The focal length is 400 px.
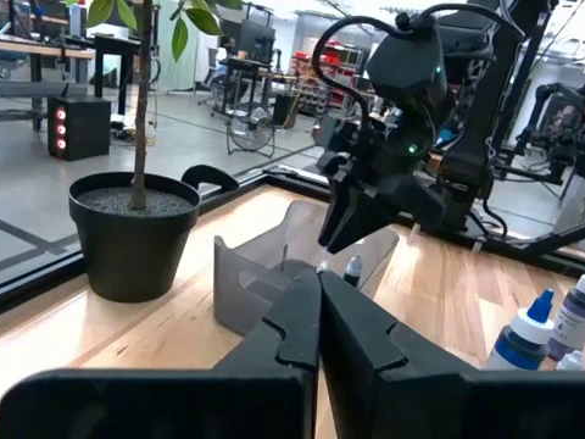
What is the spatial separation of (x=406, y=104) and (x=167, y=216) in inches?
9.44

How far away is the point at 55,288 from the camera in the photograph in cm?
37.2

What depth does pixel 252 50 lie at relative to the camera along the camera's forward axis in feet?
13.973

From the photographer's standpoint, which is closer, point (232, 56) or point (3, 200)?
point (3, 200)

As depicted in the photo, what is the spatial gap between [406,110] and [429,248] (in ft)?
1.143

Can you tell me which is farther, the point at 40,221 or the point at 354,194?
the point at 40,221

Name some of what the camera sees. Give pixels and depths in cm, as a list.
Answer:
- black round plastic plant pot [133,239]: 33.7 cm

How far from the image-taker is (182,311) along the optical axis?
382 mm

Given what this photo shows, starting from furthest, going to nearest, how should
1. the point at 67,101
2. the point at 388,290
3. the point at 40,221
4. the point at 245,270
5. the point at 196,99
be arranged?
the point at 196,99 > the point at 67,101 > the point at 40,221 > the point at 388,290 > the point at 245,270

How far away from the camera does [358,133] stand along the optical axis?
387mm

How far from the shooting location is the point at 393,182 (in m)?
0.363

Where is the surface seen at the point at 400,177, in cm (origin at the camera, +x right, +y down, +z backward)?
(9.9, -3.8, -36.3)

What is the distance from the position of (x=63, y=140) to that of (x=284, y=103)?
7.252 feet

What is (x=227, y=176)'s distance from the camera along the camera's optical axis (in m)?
0.682

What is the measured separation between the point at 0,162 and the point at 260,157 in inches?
77.48

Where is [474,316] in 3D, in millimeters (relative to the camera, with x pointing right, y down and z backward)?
(224, 119, -484)

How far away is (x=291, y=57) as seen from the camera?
14.936 feet

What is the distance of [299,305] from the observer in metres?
0.081
